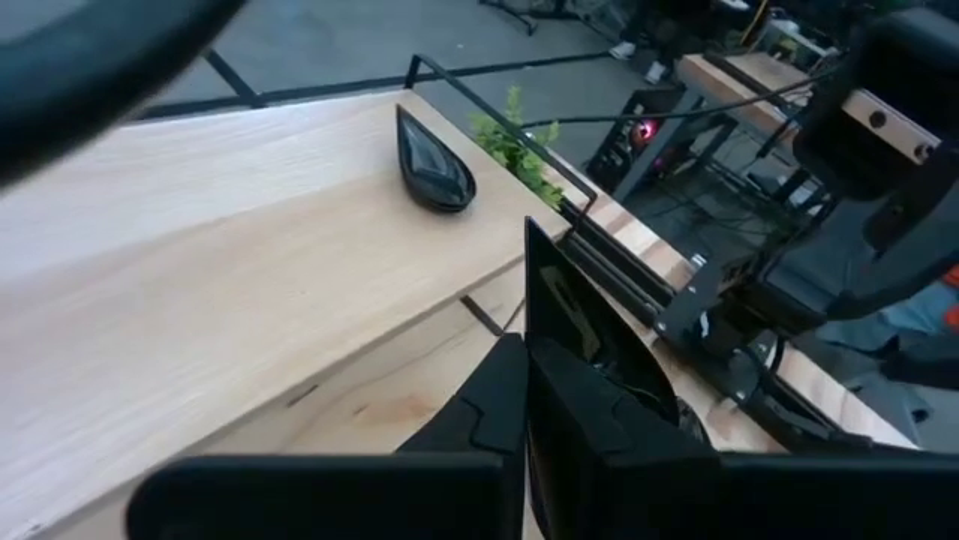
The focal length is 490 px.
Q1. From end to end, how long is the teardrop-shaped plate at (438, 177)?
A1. 2.7 inches

